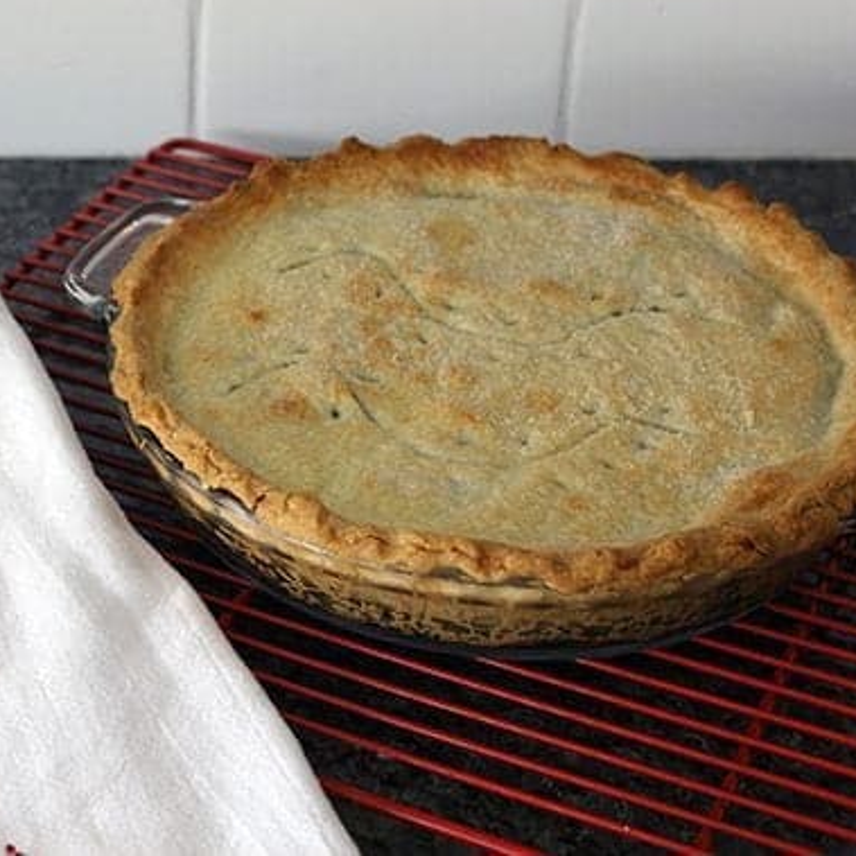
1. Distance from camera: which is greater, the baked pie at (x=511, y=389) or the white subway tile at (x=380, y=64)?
The farther one is the white subway tile.
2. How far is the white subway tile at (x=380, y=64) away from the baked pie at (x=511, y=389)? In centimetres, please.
I get 25.8 cm.
